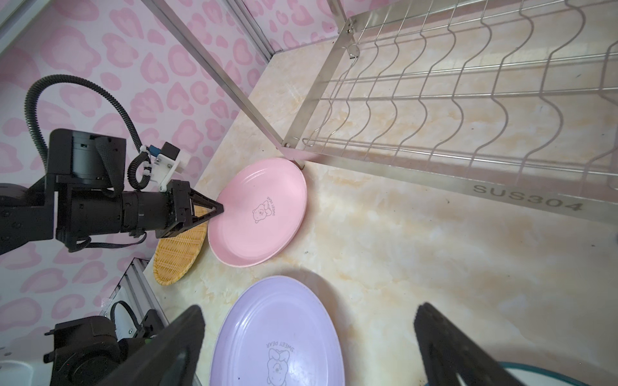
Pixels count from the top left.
Vertical direction in the photo, the pink plate at (262, 198) to the lilac plate at (277, 342): down.
Going from the rack at (462, 97) to the lilac plate at (277, 342) in camera left/right, up/down and forward/back terms: 24.8 cm left, 30.7 cm down and 0.3 cm back.
the depth move for the rack at (462, 97) to reach the pink plate at (262, 198), relative to the camera, is farther
The rack at (462, 97) is placed, relative to the pink plate at (262, 198), to the right in this shot.
